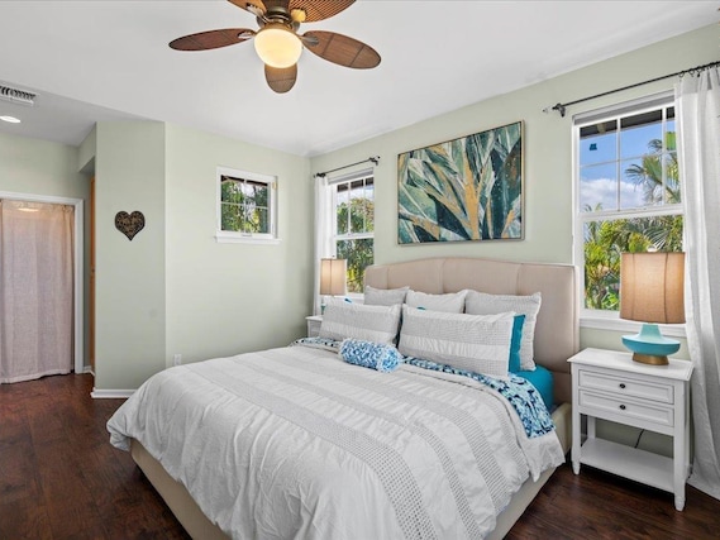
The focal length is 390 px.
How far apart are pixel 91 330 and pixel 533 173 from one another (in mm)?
5110

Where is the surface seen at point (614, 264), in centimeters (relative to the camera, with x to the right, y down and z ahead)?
(176, -4, 269)

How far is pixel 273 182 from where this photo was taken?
465 centimetres

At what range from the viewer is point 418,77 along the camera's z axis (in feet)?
9.65

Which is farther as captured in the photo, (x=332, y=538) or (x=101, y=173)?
(x=101, y=173)

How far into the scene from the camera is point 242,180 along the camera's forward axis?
4417mm

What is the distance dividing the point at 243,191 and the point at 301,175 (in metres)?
0.83

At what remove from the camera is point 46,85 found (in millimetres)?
2949

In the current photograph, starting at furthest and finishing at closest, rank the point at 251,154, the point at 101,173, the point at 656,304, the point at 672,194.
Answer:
the point at 251,154, the point at 101,173, the point at 672,194, the point at 656,304

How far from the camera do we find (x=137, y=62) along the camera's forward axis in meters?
2.70

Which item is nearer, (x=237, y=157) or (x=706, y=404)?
(x=706, y=404)

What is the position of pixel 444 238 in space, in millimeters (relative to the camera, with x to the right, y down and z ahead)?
(760, -285, 3471)

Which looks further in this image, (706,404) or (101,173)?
(101,173)

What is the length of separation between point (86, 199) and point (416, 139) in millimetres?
4040

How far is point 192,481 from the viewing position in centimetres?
164

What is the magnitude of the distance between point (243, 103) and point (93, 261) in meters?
2.87

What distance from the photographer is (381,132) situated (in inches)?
158

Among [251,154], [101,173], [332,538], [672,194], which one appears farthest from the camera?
[251,154]

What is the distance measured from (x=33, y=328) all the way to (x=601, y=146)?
5.86 meters

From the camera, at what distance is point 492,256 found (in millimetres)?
3169

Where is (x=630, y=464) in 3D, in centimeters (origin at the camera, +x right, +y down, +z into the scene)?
(157, 113, 226)

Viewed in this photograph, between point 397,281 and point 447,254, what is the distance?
1.71 feet

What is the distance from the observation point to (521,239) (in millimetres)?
2990
